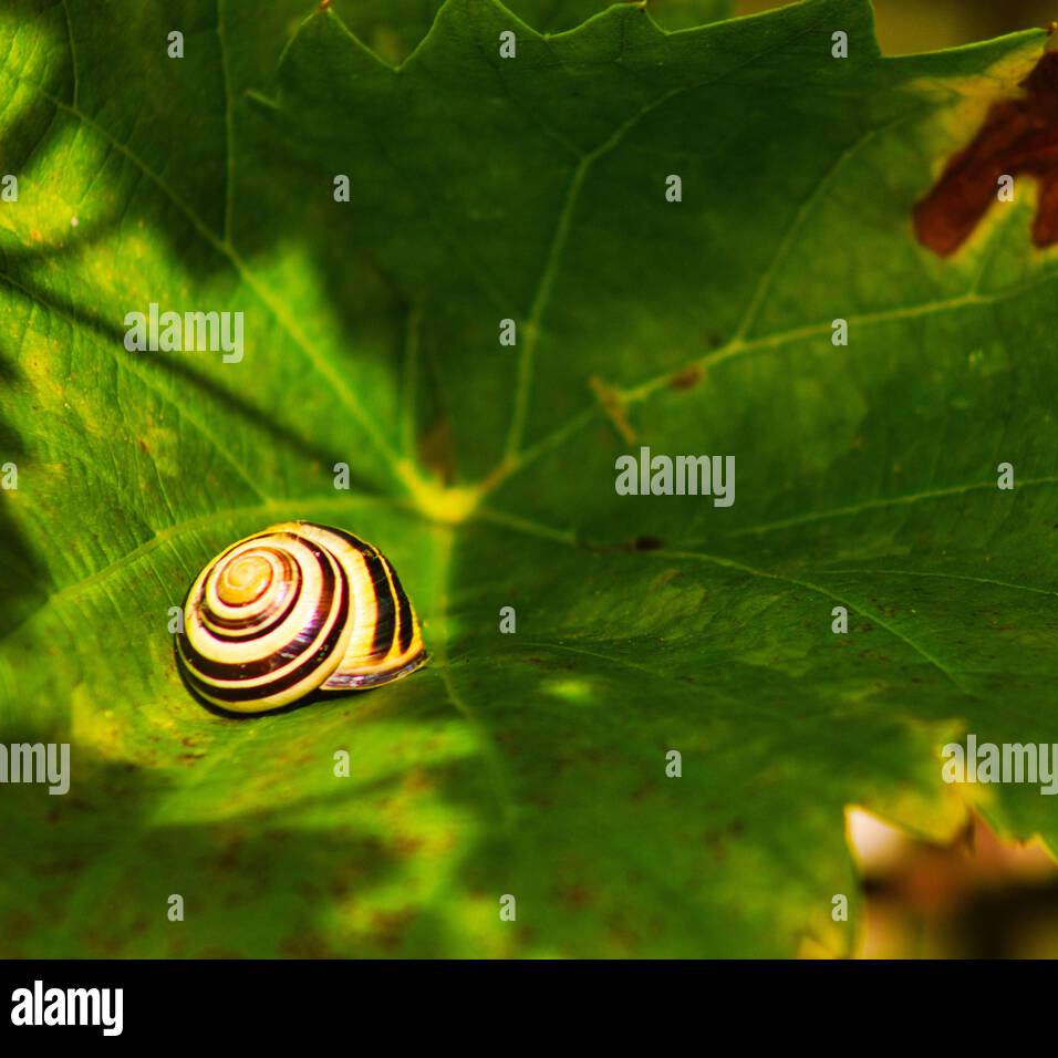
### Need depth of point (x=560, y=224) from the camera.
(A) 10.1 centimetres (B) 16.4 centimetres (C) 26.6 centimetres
(B) 16.4 centimetres

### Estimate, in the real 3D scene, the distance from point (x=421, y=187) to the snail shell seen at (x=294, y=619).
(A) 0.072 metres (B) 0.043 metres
(B) 0.043 metres

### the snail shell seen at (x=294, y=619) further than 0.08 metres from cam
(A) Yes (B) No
(A) Yes

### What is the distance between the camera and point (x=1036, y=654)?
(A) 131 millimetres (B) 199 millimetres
(A) 131 millimetres

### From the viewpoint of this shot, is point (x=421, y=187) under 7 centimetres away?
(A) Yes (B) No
(B) No

